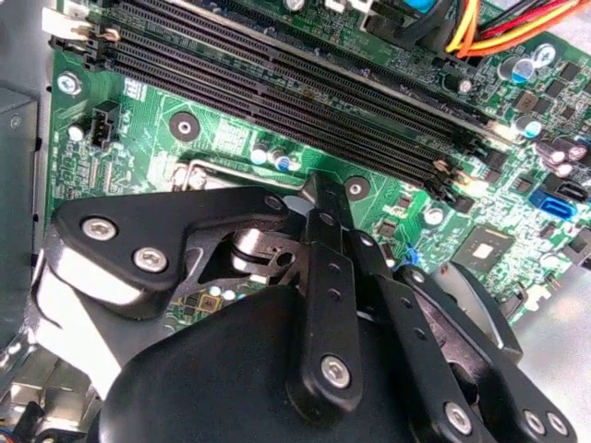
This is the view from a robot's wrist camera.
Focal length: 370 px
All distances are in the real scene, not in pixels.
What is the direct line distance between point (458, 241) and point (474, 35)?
about 10.1 cm
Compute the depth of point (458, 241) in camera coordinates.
about 17.2 cm
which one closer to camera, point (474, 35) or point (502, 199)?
point (474, 35)
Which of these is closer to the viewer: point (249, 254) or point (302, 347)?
point (302, 347)
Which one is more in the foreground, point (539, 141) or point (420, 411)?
point (420, 411)
